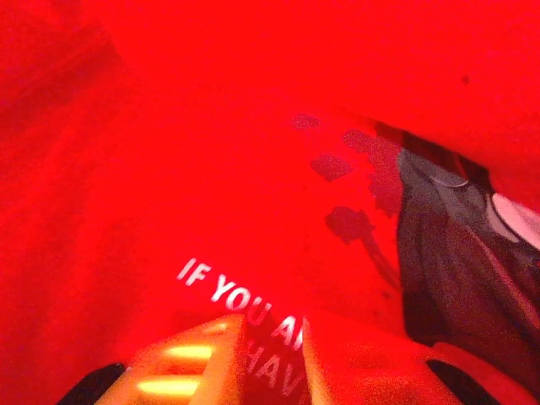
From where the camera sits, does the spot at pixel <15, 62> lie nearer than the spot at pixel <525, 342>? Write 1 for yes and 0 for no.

0

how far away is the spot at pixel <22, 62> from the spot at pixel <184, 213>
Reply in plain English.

Best guess: 4.5 inches.

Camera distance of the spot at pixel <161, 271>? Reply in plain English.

Estimated at 4.4 inches.

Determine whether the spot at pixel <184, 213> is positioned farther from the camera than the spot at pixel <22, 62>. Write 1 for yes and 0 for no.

0

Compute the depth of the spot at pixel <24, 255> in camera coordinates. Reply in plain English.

4.3 inches or so.

